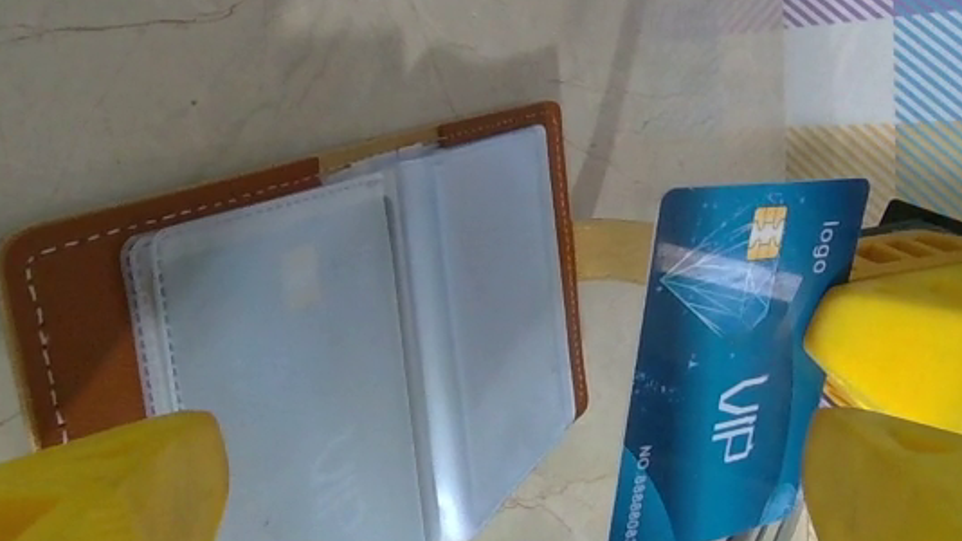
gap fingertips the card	7.0 cm
